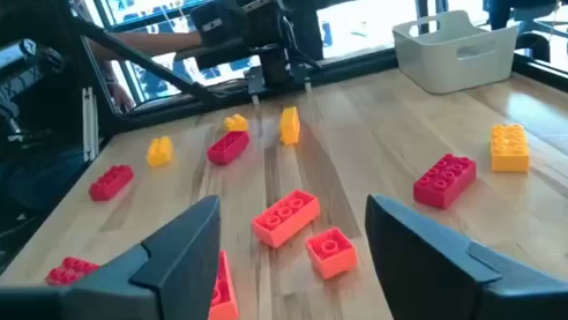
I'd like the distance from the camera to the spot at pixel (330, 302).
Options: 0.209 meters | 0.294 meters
0.294 meters
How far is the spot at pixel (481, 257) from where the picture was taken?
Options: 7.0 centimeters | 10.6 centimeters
7.0 centimeters
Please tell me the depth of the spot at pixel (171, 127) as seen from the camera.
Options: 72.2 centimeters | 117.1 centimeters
72.2 centimeters
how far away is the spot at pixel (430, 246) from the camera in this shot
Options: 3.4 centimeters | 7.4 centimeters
7.4 centimeters
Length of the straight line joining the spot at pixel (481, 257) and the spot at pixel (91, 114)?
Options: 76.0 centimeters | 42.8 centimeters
76.0 centimeters
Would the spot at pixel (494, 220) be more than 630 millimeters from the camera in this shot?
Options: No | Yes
No
